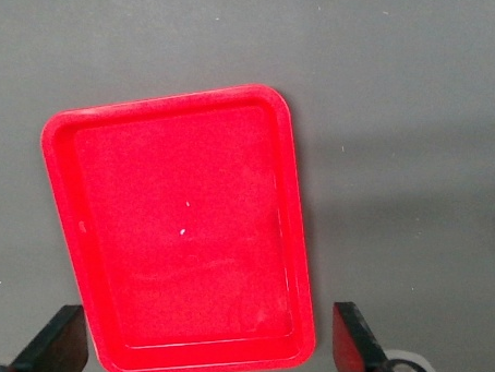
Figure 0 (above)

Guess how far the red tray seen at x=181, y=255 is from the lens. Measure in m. 0.501
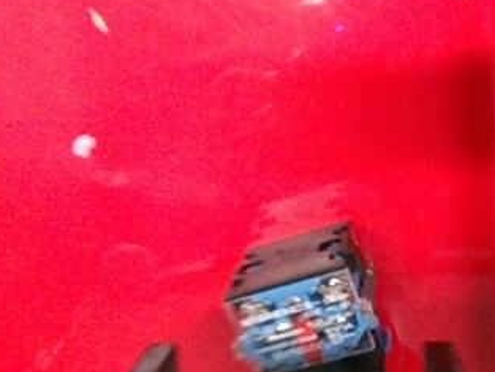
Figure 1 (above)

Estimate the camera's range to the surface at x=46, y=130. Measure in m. 0.178
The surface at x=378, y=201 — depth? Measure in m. 0.169
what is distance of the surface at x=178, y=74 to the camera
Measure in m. 0.166
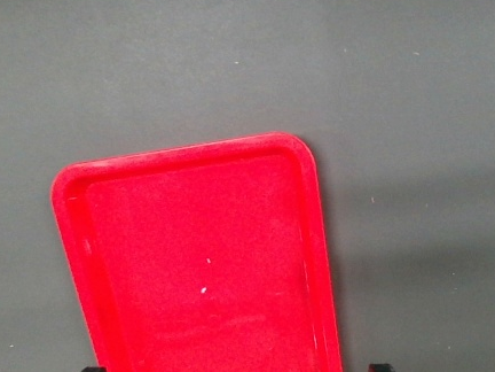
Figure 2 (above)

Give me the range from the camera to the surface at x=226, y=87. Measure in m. 0.442
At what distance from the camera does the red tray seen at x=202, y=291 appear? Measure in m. 0.482
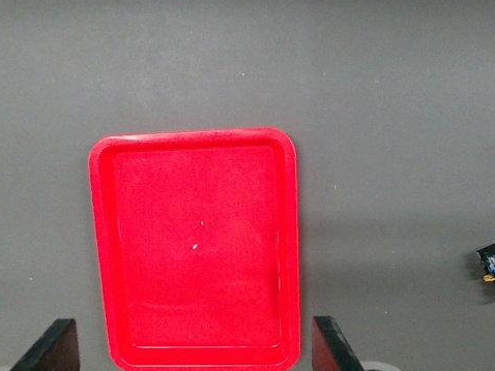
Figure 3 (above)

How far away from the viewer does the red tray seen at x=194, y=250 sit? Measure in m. 0.549
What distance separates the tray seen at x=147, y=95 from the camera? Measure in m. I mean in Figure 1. 0.170
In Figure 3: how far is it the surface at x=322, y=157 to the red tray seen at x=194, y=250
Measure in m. 0.213
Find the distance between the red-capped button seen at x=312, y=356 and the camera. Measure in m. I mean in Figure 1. 0.159
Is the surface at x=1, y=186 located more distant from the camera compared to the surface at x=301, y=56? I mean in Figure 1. Yep.
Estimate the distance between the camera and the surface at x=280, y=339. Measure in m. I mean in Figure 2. 0.481
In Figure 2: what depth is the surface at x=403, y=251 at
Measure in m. 0.450
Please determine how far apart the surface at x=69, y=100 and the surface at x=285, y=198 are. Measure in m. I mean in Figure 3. 0.315
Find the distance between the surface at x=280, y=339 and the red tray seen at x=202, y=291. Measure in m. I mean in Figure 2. 0.101
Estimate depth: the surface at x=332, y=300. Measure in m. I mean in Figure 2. 0.448
